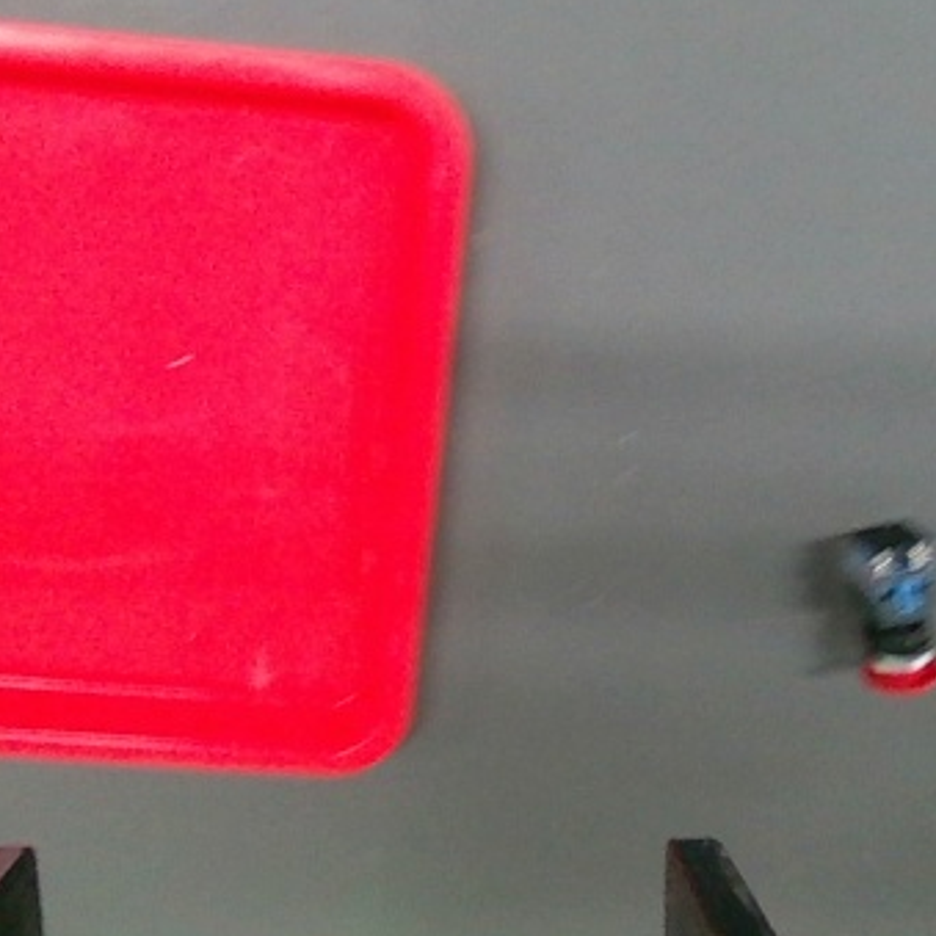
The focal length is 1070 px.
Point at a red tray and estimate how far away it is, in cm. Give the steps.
Location: (131, 283)
Edges: (63, 755), (135, 38)
Apparent span = √((135 - 63)² + (755 - 38)²) = 721 px
True span ≈ 33.5 cm
Distance from the camera = focal length × true span / apparent span = 1070 × 33.5 / 721 = 49.7 cm
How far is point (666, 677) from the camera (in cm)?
55.6
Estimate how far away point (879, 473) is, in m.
0.52
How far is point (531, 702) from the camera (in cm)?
55.8
